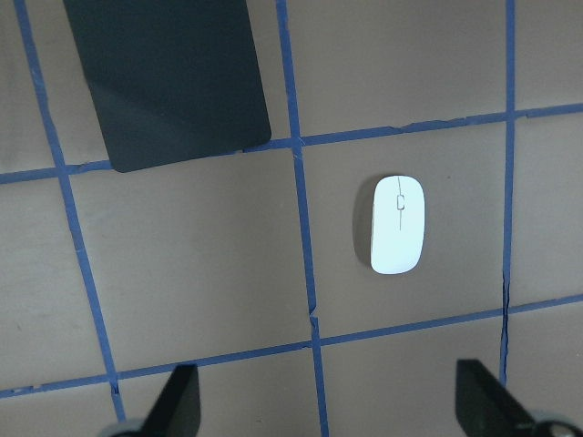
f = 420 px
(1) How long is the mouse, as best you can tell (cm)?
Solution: 11.1
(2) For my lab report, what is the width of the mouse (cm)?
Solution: 5.9
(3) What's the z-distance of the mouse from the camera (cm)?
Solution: 46.3
